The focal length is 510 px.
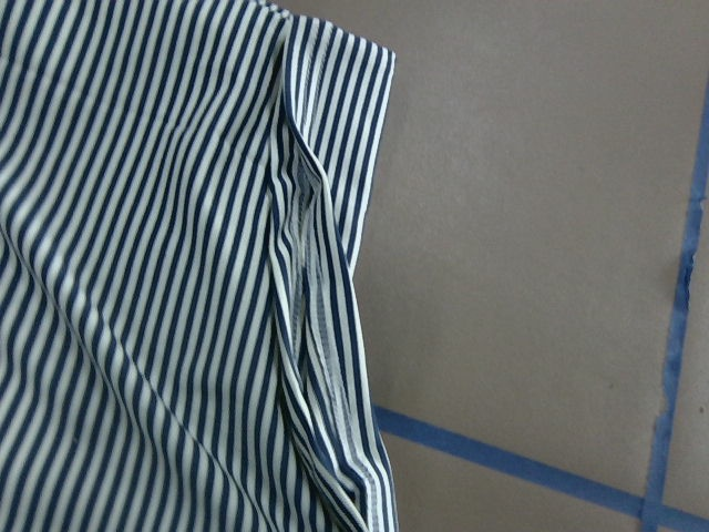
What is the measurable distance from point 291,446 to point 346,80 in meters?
0.17

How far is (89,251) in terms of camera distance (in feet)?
0.69

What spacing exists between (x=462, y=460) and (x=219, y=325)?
12.6cm

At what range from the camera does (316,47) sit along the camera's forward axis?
9.91 inches

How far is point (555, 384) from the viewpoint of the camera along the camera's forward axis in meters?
0.26

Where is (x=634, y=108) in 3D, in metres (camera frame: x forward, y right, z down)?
(0.306, 0.166, -0.093)

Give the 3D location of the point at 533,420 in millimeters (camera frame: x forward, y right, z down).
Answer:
(248, 86, 76)

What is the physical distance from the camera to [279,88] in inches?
9.52

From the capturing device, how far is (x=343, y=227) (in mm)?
237

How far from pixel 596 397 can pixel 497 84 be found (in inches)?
6.88

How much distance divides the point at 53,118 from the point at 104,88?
25mm

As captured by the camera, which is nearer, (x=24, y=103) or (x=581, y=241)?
(x=24, y=103)

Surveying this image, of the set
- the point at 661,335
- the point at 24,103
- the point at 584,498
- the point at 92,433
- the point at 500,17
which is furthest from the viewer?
the point at 500,17

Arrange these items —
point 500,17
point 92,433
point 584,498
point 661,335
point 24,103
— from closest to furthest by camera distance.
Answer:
1. point 92,433
2. point 24,103
3. point 584,498
4. point 661,335
5. point 500,17

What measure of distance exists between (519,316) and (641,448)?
0.09 m

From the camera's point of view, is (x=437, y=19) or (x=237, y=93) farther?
(x=437, y=19)

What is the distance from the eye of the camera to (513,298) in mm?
260

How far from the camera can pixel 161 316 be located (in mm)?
209

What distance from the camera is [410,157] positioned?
26.3 cm

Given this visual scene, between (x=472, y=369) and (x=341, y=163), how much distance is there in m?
0.12

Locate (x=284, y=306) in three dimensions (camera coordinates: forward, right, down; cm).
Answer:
(21.6, -3.0, 1.8)

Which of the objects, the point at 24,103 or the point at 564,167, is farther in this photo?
the point at 564,167

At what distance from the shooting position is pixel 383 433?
229 mm
